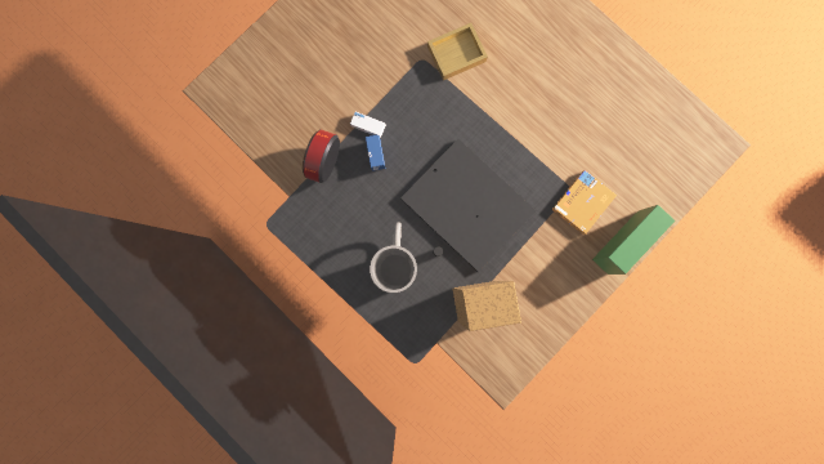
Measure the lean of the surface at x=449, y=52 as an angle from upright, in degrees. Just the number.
90
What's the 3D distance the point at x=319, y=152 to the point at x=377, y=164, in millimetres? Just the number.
104
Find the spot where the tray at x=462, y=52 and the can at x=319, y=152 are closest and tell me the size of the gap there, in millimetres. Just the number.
215
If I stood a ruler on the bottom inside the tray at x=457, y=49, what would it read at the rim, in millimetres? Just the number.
15
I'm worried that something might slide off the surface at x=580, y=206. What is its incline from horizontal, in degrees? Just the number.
0
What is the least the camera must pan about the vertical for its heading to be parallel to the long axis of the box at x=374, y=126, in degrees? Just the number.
67
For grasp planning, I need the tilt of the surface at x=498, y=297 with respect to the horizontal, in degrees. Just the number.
0
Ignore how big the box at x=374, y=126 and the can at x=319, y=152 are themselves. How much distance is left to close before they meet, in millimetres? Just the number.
39
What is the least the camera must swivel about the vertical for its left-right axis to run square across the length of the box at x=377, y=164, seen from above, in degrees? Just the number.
9
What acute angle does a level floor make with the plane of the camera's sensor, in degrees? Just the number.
6
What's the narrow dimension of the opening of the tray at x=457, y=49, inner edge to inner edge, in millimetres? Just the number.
57
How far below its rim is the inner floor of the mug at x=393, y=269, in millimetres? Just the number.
88
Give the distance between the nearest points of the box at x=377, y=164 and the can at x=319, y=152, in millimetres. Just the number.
44
